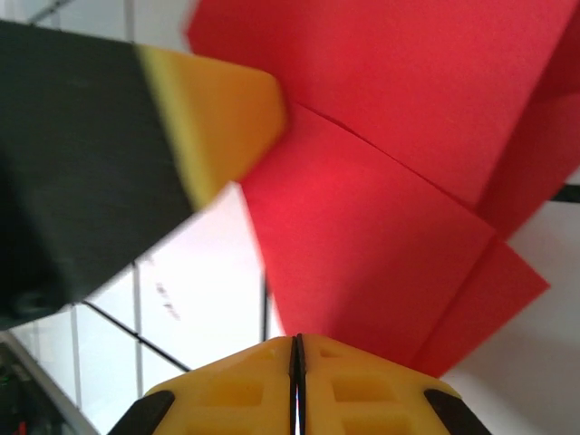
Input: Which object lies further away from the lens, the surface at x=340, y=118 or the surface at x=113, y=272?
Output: surface at x=340, y=118
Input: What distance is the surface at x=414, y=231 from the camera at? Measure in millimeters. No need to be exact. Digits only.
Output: 89
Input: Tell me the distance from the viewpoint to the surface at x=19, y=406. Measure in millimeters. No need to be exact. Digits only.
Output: 353
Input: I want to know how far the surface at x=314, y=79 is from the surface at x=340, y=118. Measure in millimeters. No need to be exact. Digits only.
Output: 14
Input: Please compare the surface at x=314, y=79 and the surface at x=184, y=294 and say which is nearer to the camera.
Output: surface at x=314, y=79
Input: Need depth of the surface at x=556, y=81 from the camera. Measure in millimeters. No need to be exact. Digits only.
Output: 70
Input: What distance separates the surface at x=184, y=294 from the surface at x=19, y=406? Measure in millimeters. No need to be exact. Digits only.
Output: 320
